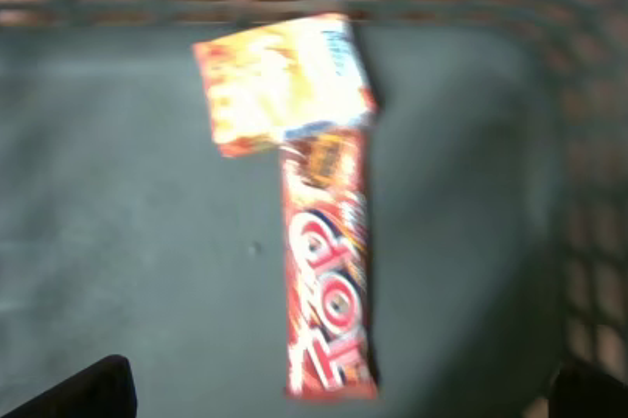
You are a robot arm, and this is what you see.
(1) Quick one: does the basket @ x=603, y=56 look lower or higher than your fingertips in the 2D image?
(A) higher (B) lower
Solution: A
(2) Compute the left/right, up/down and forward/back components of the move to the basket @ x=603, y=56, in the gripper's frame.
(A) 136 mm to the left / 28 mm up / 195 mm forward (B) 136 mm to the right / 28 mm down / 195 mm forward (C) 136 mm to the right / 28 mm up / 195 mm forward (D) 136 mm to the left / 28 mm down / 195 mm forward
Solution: C
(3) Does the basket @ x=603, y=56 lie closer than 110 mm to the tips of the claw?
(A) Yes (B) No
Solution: B
